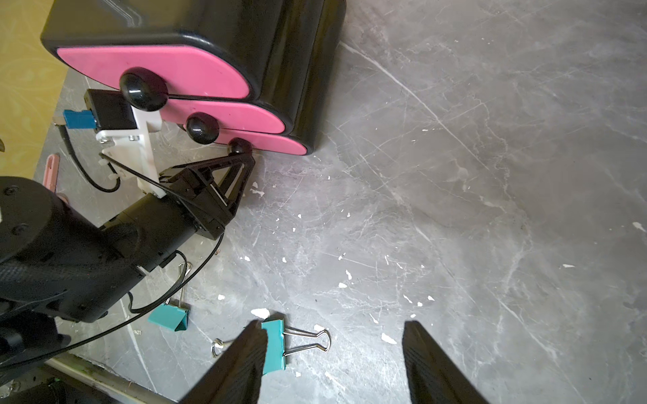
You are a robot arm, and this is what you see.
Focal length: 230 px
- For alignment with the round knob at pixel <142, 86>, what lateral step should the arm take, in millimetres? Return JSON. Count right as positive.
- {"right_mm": -146}
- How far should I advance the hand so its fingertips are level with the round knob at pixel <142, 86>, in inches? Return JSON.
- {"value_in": 5.1}
